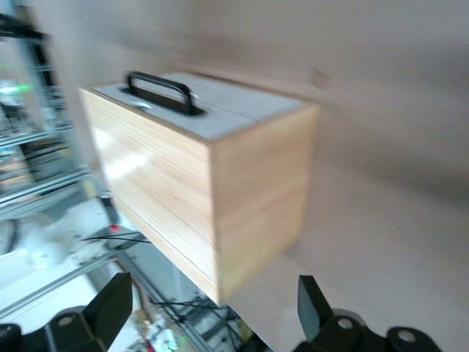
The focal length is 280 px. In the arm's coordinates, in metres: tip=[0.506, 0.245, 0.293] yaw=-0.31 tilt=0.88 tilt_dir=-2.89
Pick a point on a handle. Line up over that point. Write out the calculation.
Handle: pixel (187, 108)
Spot straight below the gripper: (396, 138)
Gap right in the picture: about -0.206 m
Gap up in the picture: about 0.026 m
Picture right, in the arm's axes = (cos(yaw), sin(yaw)) = (cos(-0.31), sin(-0.31)) = (0.952, -0.305)
Picture up, in the arm's axes = (-sin(yaw), cos(yaw)) = (0.305, 0.952)
Move = gap right * picture right + gap up * picture up = -0.206 * (0.952, -0.305) + 0.026 * (0.305, 0.952) = (-0.188, 0.088) m
Target = tip + move = (0.506, 0.245) + (-0.188, 0.088) = (0.318, 0.333) m
Length of the move = sqrt((-0.188)^2 + 0.088^2) = 0.208 m
Lined up to begin with (within 0.02 m)? 0.208 >= 0.02, so no
